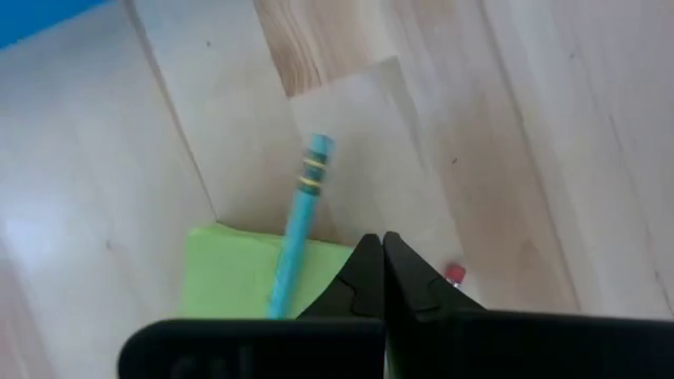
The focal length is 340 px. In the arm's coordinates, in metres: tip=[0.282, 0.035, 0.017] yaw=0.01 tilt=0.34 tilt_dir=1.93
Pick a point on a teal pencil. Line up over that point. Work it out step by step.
Teal pencil: pixel (300, 205)
Going straight down, the gripper lands at: (371, 237)
Gap right in the image ≈ -0.026 m
Gap up in the image ≈ 0.013 m
Image right, in the arm's axes = (cos(yaw), sin(yaw)) = (cos(0.01), sin(0.01)) = (1.000, 0.010)
Image up, in the arm's axes = (-sin(yaw), cos(yaw)) = (-0.010, 1.000)
Move = gap right × image right + gap up × image up = -0.026 × (1.000, 0.010) + 0.013 × (-0.010, 1.000) = (-0.026, 0.013) m
Target = tip + move = (0.282, 0.035) + (-0.026, 0.013) = (0.256, 0.048) m
Length of the move = √((-0.026)² + 0.013²) = 0.029 m
Lined up to begin with (within 0.02 m)? 0.029 ≥ 0.02, so no
